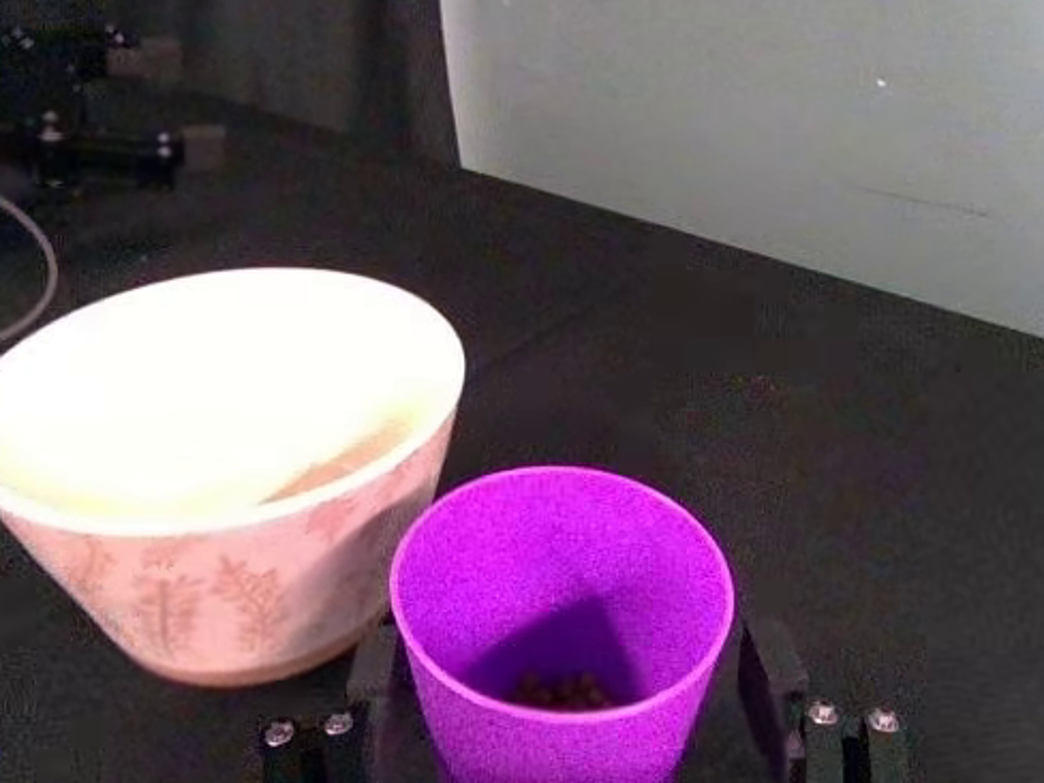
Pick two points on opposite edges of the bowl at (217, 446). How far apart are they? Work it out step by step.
True size ≈ 12.9 cm
Edge pixels: (75, 600), (397, 290)
Size in pixels = √((397 - 75)² + (600 - 290)²) = 447 px
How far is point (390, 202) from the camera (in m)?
0.564
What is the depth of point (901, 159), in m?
0.700
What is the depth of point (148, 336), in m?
0.278
